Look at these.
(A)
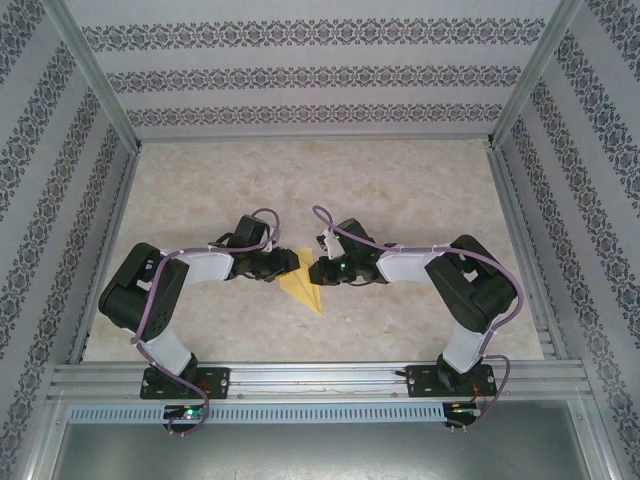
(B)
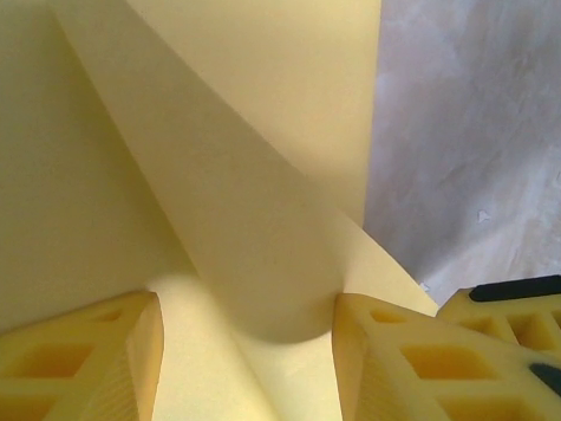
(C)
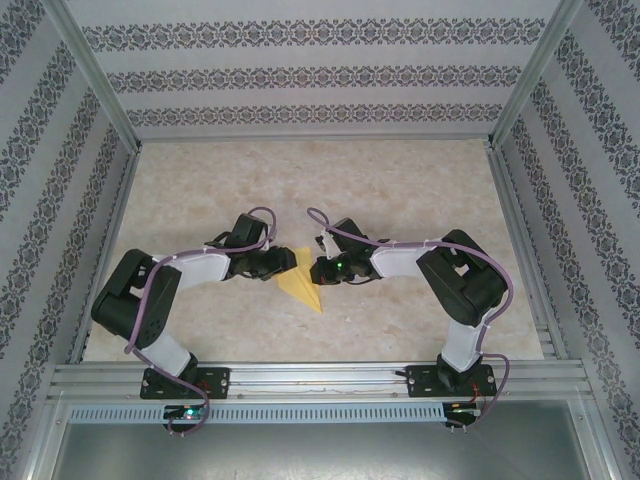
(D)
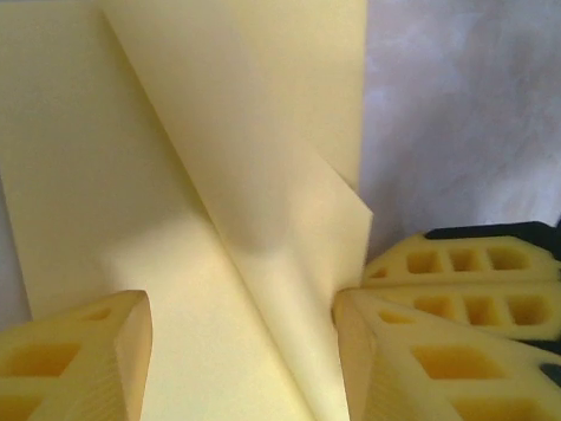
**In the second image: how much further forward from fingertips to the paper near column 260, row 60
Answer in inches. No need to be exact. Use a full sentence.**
Looking down the gripper's axis, the fingertips are behind the paper near column 260, row 60 by 1 inch.

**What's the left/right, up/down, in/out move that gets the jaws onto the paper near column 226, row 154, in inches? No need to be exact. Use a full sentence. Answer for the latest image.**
Expressed in the hand's own frame, the displacement to the paper near column 226, row 154 is 0 inches to the left, 1 inch up and 1 inch forward.

